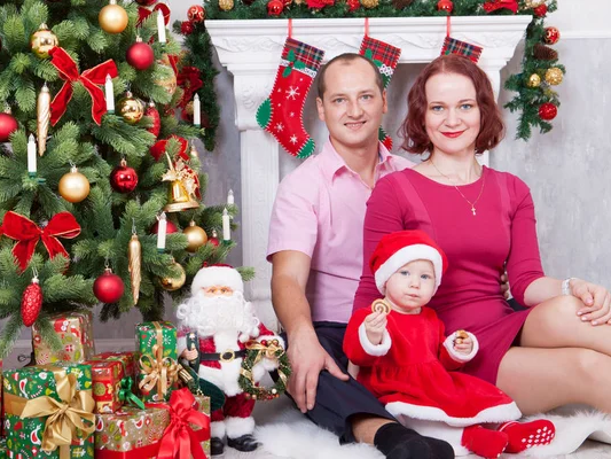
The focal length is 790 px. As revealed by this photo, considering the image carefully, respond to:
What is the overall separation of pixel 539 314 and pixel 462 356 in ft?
0.72

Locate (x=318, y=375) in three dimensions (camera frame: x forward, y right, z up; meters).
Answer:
(1.87, 0.03, -0.35)

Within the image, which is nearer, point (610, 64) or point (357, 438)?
point (357, 438)

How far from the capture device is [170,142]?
2111 mm

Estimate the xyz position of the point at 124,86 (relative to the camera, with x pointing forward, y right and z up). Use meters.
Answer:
(1.98, -0.46, 0.36)

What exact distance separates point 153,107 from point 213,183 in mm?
1042

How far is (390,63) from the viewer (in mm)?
2887

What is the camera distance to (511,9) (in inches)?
113

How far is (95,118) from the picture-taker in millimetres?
1928

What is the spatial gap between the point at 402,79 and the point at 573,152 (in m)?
0.76

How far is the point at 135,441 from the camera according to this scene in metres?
1.61

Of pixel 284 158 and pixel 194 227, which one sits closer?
pixel 194 227

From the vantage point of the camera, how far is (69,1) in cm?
201

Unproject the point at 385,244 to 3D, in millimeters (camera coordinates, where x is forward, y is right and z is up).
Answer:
(1854, 189, -36)

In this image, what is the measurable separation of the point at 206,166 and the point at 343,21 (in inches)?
31.1

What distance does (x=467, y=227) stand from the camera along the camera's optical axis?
6.55 ft

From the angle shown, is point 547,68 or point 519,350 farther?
point 547,68

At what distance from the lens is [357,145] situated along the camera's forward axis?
234 cm

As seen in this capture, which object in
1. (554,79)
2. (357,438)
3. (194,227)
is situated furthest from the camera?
(554,79)

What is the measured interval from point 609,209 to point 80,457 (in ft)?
8.02

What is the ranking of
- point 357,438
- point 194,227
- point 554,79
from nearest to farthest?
point 357,438, point 194,227, point 554,79

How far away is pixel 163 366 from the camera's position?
174 centimetres

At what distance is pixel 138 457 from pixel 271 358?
395mm
